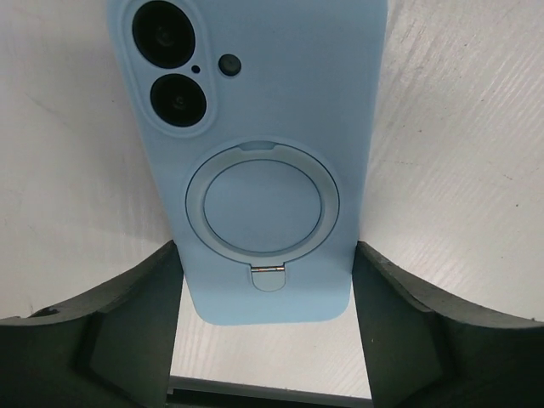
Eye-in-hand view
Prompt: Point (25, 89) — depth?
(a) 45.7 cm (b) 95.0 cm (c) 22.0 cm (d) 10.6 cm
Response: d

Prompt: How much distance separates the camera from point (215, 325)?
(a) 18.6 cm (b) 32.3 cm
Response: a

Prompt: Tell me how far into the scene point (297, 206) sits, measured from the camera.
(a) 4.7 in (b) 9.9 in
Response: a

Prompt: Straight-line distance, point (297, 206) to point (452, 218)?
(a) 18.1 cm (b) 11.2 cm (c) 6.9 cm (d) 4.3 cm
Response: c

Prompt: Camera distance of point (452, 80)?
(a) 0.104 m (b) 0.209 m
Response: a

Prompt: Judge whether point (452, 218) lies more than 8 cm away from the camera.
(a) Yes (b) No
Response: a

